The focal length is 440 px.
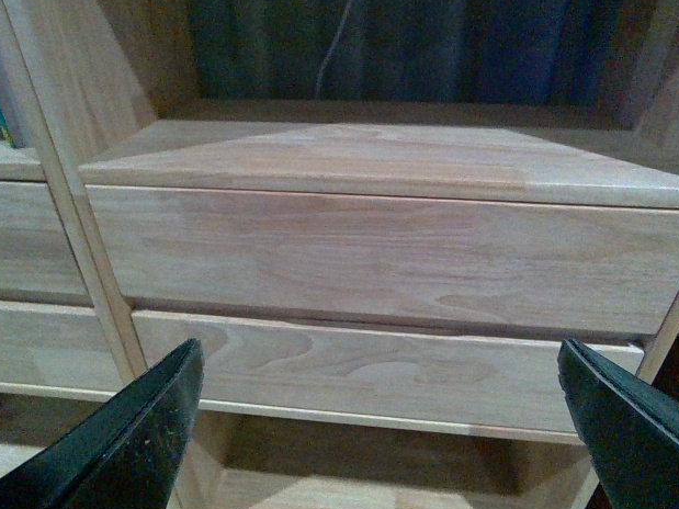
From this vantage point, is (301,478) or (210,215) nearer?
(210,215)

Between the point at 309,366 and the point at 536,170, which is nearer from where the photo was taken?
the point at 536,170

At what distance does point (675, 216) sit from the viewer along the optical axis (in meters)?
0.354

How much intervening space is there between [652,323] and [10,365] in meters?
0.770

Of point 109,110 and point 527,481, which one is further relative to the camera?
point 527,481

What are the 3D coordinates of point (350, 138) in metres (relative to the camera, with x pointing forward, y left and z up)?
(0.471, -0.012, 0.125)

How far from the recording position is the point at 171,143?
466 millimetres

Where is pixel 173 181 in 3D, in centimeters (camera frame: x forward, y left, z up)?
(40.0, 15.1, 6.7)

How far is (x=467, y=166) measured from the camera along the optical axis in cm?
39.2

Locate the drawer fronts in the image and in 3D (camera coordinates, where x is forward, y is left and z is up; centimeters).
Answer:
(376, 252), at (40.8, -3.5, 0.2)

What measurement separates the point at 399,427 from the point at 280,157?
0.358 m

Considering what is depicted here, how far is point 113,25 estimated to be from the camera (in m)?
0.455

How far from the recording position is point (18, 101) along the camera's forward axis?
377 millimetres

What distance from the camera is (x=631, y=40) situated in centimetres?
50.3

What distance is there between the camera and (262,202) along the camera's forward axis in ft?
1.297

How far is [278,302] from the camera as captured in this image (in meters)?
0.460

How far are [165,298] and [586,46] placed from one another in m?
0.674

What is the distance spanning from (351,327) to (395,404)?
0.127 meters
